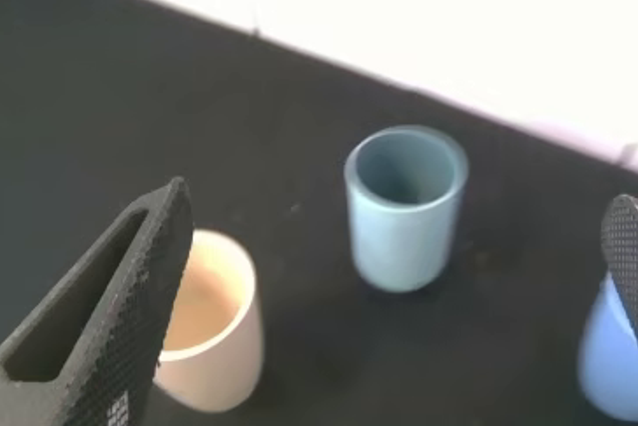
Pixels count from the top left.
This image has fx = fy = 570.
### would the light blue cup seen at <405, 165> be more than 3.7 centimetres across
Yes

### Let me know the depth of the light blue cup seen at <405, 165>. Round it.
About 39 centimetres

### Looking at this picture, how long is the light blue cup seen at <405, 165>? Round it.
About 11 centimetres

